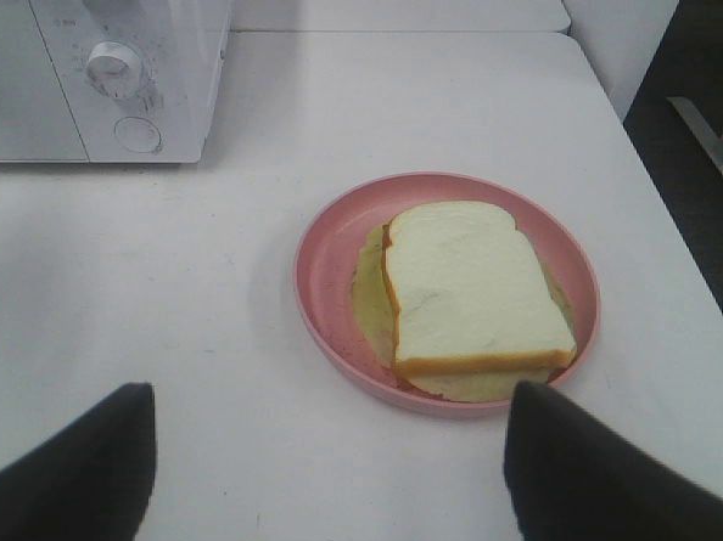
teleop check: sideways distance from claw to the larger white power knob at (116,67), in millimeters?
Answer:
My estimate is 144 millimeters to the left.
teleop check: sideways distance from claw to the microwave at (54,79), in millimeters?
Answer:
My estimate is 198 millimeters to the left.
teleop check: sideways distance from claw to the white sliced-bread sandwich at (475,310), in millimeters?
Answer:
My estimate is 92 millimeters to the right.
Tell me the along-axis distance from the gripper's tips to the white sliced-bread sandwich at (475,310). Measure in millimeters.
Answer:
236 millimeters ahead.
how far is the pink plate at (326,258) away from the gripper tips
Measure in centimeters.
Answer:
I'd put it at 33.2 centimeters.
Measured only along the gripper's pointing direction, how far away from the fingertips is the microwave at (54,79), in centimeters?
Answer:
Estimated 37.6 centimeters.
